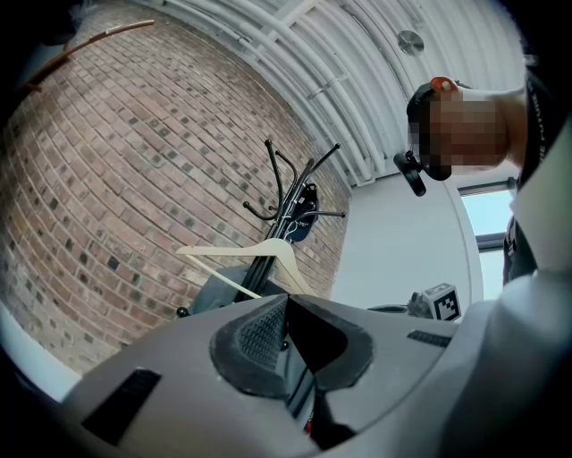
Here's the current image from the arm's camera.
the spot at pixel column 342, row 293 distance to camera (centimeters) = 105
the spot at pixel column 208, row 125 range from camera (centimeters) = 53
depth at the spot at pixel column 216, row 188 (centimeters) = 56
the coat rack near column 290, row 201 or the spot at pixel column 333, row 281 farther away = spot at pixel column 333, row 281
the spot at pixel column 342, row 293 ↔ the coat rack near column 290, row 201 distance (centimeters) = 101
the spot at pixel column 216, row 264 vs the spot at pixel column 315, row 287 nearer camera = spot at pixel column 216, row 264
